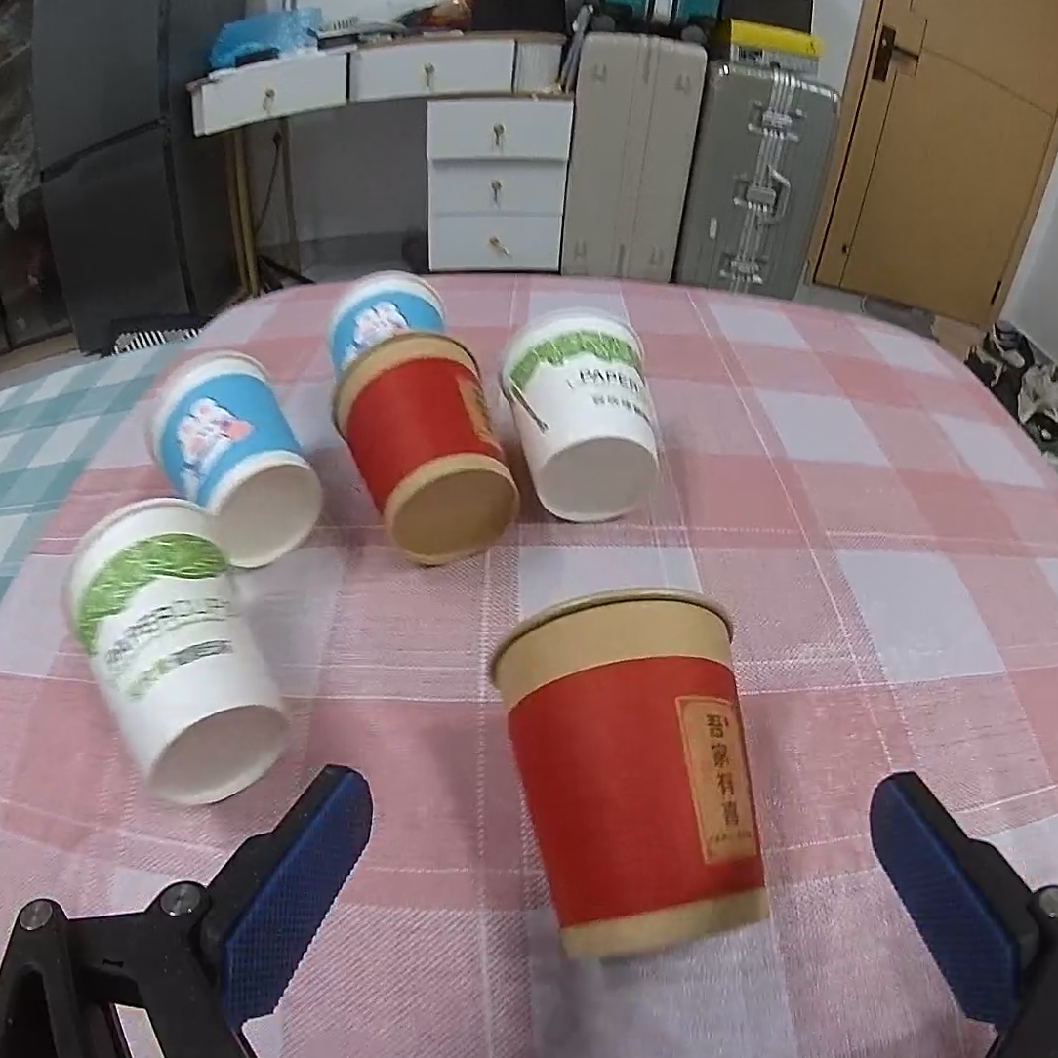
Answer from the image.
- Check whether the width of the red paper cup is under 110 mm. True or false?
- True
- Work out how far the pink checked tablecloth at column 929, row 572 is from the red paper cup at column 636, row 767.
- 220 mm
